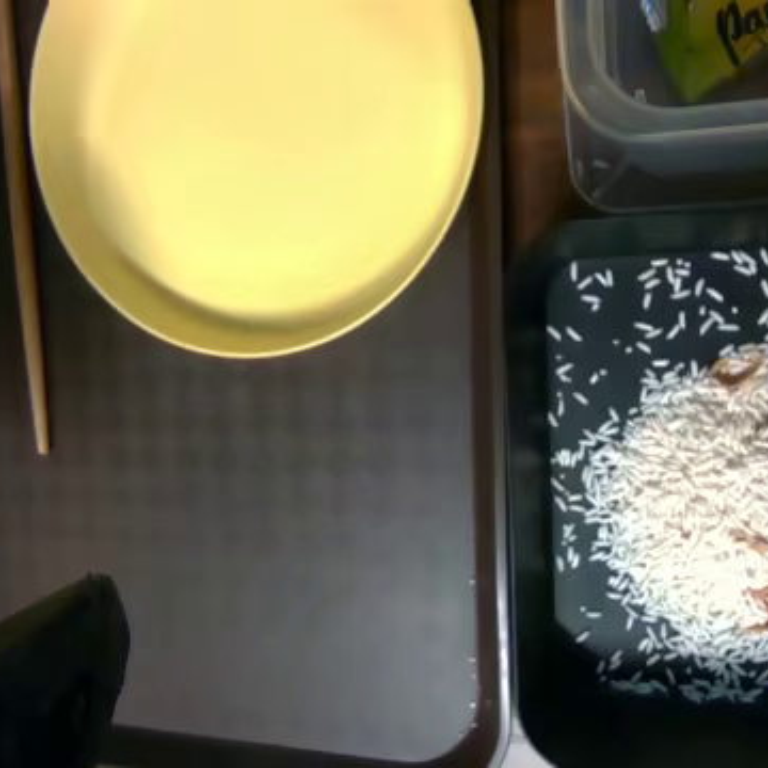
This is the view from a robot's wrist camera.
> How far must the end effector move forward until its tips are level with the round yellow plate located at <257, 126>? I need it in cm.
22.2 centimetres
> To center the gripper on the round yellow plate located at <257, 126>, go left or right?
left
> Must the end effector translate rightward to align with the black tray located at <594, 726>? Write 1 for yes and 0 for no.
1
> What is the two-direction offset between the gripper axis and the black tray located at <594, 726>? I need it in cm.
5.3 centimetres right; 15.8 centimetres down
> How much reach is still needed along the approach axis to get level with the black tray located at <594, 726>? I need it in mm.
113 millimetres
